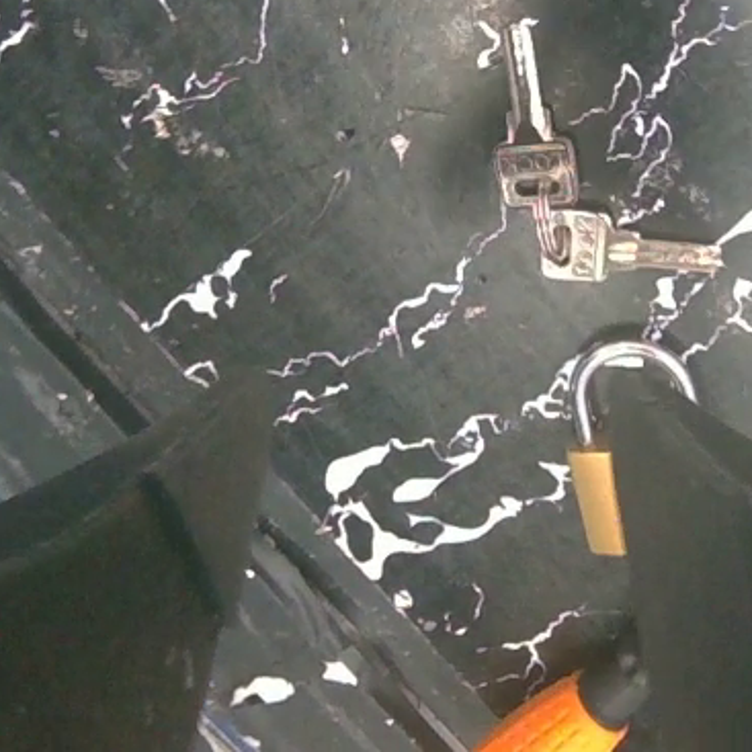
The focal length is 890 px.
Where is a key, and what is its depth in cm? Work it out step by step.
Pixel: (535, 156)
Edge pixels: (504, 38), (545, 201)
Size in the image = sqrt((545 - 504)^2 + (201 - 38)^2) = 168 px
Physical size: about 3.7 cm
Distance from the camera = focal length * physical size / size in the image = 890 * 3.7 / 168 = 19.6 cm
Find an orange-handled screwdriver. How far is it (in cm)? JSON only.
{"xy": [578, 712], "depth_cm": 24.5}
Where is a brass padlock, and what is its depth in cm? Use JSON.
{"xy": [619, 353], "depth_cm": 21.3}
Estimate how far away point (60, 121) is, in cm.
22.8
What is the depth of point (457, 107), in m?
0.20
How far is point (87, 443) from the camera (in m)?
0.28
